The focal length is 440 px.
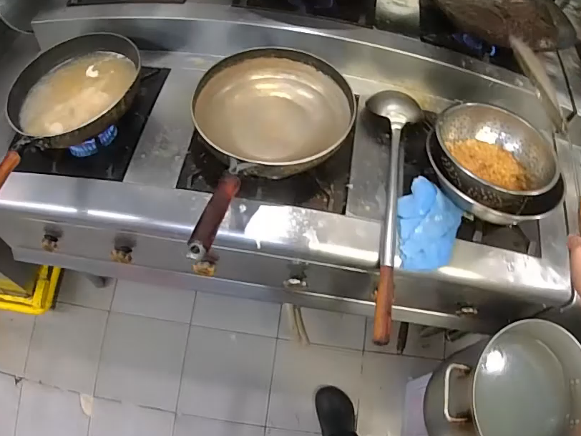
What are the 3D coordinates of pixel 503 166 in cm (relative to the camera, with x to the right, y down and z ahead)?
(40.1, -11.2, 77.2)

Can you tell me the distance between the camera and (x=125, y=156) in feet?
2.58

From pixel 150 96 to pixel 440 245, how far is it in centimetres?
63.6

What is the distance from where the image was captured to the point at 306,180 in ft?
2.61

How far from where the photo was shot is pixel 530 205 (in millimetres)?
721

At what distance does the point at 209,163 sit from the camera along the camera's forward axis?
0.78m

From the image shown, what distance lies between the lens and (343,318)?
1.43 metres

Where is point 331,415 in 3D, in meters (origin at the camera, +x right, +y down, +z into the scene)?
(0.123, 0.615, 1.272)

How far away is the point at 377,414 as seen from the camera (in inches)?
51.48

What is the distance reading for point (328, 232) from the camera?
75.5 cm

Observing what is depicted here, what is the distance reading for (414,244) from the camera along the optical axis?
72.7 cm

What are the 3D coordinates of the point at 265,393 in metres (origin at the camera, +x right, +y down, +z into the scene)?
(-0.087, 0.563, 1.341)

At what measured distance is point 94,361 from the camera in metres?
1.31
